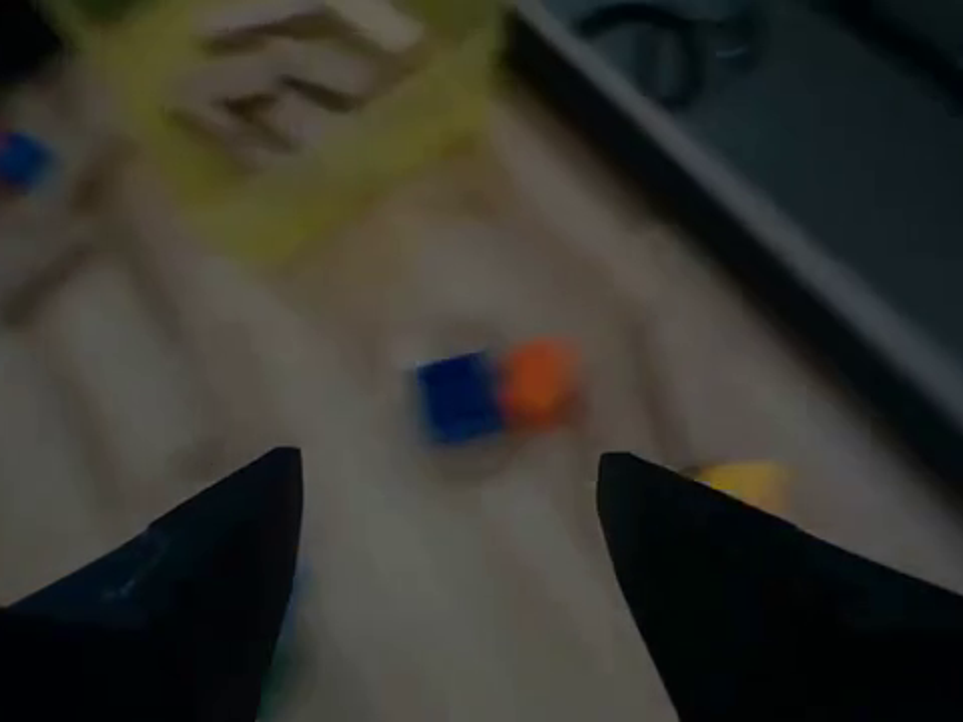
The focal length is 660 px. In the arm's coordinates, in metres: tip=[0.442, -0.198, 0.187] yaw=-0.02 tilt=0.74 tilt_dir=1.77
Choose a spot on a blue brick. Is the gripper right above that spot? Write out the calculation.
Blue brick: pixel (454, 394)
Where the gripper would land: (506, 559)
Gap right in the image ~ -0.016 m
Gap up in the image ~ 0.066 m
Image right, in the arm's axes = (cos(yaw), sin(yaw)) = (cos(-0.02), sin(-0.02)) = (1.000, -0.020)
Image up, in the arm's axes = (-sin(yaw), cos(yaw)) = (0.020, 1.000)
Move = gap right * image right + gap up * image up = -0.016 * (1.000, -0.020) + 0.066 * (0.020, 1.000) = (-0.015, 0.066) m
New position = tip + move = (0.442, -0.198) + (-0.015, 0.066) = (0.427, -0.132) m
Distance to move = sqrt((-0.015)**2 + 0.066**2) = 0.068 m
Lined up (within 0.02 m)? 0.068 >= 0.02, so no
